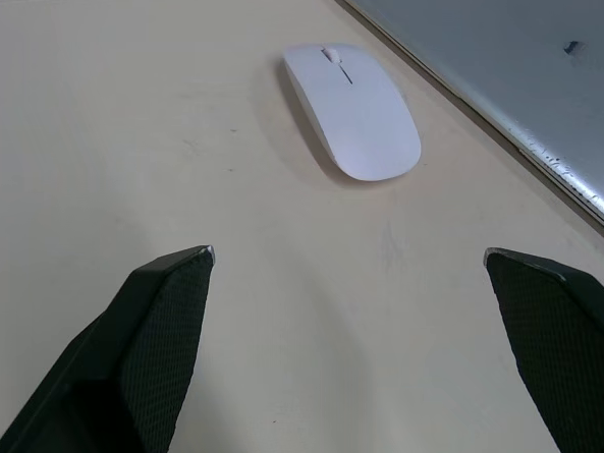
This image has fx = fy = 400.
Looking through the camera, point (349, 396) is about 5.5 in away.
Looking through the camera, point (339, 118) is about 8.5 in away.
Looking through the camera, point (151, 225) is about 6.7 in away.
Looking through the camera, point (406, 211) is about 7.4 in away.
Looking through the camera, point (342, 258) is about 6.7 in away.
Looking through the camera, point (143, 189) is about 7.1 in away.
